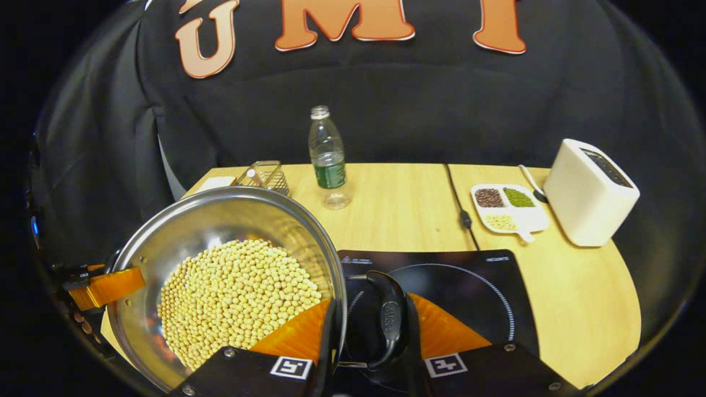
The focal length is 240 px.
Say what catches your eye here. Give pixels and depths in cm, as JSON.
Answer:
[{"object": "cooktop", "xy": [472, 285], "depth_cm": 23.9}, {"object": "pot", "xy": [219, 220], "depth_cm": 23.3}]

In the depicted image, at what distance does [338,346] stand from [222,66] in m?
0.739

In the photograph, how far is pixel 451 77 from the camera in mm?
452

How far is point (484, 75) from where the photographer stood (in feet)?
1.398

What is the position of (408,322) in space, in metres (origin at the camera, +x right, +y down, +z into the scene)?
(0.027, 0.072, 0.100)

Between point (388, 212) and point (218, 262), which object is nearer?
point (218, 262)

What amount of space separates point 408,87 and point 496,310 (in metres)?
0.540

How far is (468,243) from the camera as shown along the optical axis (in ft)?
1.127

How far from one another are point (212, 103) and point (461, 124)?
0.730 metres

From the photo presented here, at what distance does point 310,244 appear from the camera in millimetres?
185

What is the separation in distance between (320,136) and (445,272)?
30.6 centimetres

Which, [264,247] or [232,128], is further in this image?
[232,128]

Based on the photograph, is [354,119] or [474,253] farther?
[354,119]

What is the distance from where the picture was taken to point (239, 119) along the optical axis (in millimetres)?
602

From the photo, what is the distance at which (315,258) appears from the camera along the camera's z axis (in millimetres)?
189

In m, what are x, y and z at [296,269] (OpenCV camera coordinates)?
(-0.054, 0.077, 0.208)

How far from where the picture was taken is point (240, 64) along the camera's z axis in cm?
47.9

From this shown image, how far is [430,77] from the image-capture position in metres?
0.464
